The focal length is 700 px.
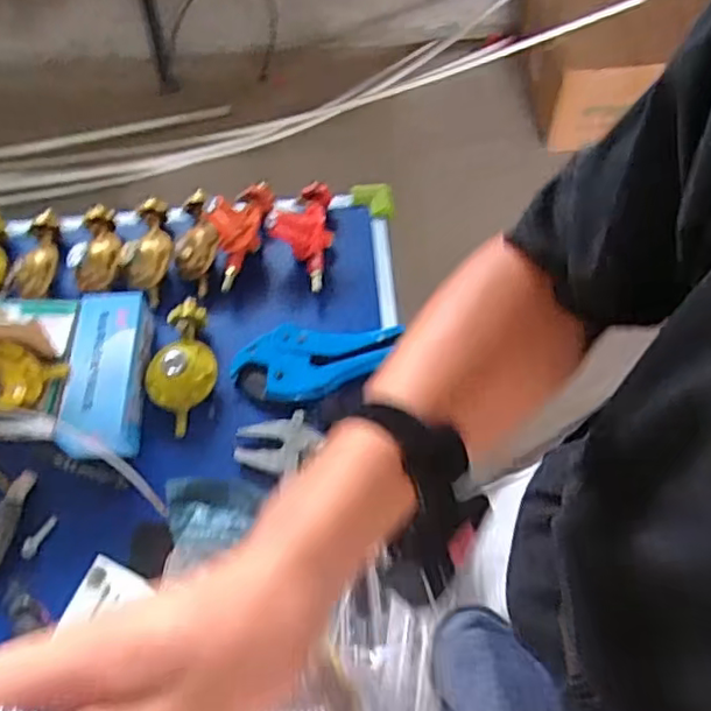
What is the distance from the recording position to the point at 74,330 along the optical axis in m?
0.812

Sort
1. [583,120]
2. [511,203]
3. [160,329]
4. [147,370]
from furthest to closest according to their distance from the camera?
[511,203] > [583,120] > [160,329] > [147,370]

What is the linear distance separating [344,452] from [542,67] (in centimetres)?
185.6

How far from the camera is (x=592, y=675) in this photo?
462 millimetres

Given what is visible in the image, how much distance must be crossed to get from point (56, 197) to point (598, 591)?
1.818 metres

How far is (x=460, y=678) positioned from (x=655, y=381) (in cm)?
22.2

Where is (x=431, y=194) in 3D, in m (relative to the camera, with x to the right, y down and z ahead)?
(0.233, -0.504, 2.154)

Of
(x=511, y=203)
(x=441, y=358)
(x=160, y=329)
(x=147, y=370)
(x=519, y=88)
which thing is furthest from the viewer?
(x=511, y=203)

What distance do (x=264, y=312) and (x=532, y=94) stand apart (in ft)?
4.714

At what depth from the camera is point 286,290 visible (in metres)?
0.900

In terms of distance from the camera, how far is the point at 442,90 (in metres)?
1.870

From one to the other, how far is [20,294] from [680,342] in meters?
0.797

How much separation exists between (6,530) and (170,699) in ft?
1.953

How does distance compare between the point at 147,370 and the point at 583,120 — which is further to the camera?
the point at 583,120

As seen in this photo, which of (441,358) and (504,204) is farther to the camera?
(504,204)

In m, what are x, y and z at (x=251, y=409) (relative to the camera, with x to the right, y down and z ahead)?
(-0.122, 0.060, 0.814)

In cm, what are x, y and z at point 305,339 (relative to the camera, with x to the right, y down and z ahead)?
(-6.1, -2.1, 84.7)

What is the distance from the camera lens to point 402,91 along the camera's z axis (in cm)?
183.4

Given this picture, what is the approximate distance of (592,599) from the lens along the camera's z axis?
0.433m

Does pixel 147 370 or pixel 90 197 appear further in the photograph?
pixel 90 197

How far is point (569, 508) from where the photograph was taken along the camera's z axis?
46.2cm

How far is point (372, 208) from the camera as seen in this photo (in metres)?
0.950

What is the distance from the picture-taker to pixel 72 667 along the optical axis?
253mm
